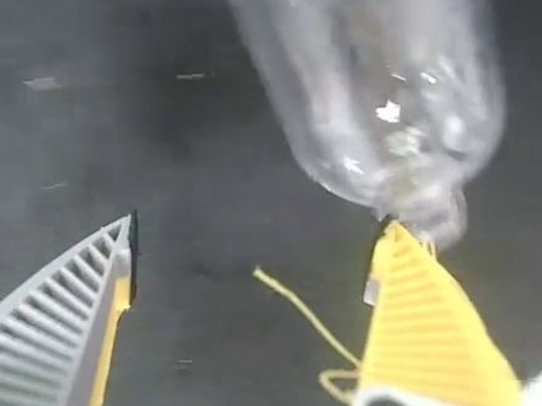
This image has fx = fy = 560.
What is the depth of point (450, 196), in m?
0.148
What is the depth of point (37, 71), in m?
0.136
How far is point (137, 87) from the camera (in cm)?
13.8
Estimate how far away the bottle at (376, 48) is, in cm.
13.1
